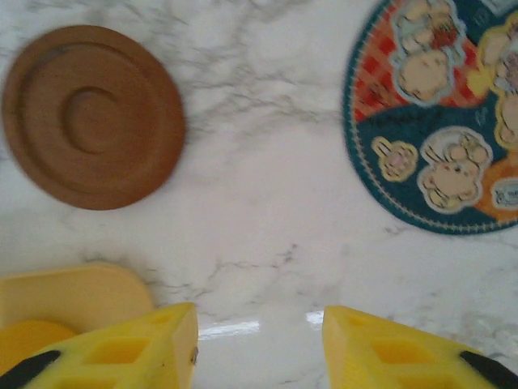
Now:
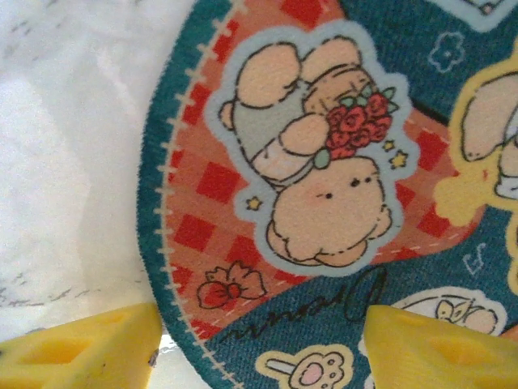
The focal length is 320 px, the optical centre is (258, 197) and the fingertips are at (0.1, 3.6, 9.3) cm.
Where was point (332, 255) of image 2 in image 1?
[420, 93]
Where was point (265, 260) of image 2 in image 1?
[393, 87]
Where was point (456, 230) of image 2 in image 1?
[474, 98]
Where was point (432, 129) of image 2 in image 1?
[471, 47]
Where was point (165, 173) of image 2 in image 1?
[369, 35]
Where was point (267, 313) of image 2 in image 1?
[387, 115]
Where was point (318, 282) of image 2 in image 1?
[412, 106]
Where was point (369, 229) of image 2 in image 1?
[439, 86]
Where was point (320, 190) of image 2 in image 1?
[423, 60]
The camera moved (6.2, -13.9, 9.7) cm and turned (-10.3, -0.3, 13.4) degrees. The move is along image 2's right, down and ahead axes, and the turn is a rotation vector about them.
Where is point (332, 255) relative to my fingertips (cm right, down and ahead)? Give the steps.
Same point in image 1: (420, 93)
Lens distortion: small
Corrected for the turn = (420, 93) rotated by (10.3, 0.3, -13.4) degrees = (399, -15)
Parallax in y = -15 - 255 = -270 px
Pixels from centre = -15 - 197 = -212 px
Depth = (focal length * move down - pixels from centre * move ahead) / parallax = (320 * (-13.9) - (-212) * 9.7) / (-270) = (-4448 - (-2056.4)) / (-270) = -2391.6 / (-270) = 8.9 cm
Right of the camera = (x - centre x) * depth / focal length = (332 - 258) * 8.9 / 320 = 2.1 cm
Down from the camera = (y - centre y) * depth / focal length = (255 - 197) * 8.9 / 320 = 1.6 cm
From the fingertips = (right, down, depth) - fingertips = (2.1, 1.6, 8.9) - (0.1, 3.6, 9.3) = (2.0, -2.0, -0.4) cm
Would closing now pinch that exact spot? no
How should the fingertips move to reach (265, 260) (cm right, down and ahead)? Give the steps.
Same point in image 1: (393, 87)
Lens distortion: small
Corrected for the turn = (393, 87) rotated by (10.3, 0.3, -13.4) degrees = (369, -15)
Parallax in y = -15 - 260 = -275 px
Pixels from centre = -15 - 197 = -212 px
Depth = (focal length * move down - pixels from centre * move ahead) / parallax = (320 * (-13.9) - (-212) * 9.7) / (-275) = (-4448 - (-2056.4)) / (-275) = -2391.6 / (-275) = 8.7 cm
Right of the camera = (x - centre x) * depth / focal length = (265 - 258) * 8.7 / 320 = 0.2 cm
Down from the camera = (y - centre y) * depth / focal length = (260 - 197) * 8.7 / 320 = 1.7 cm
From the fingertips = (right, down, depth) - fingertips = (0.2, 1.7, 8.7) - (0.1, 3.6, 9.3) = (0.1, -1.9, -0.6) cm
Would closing now pinch that exact spot? no
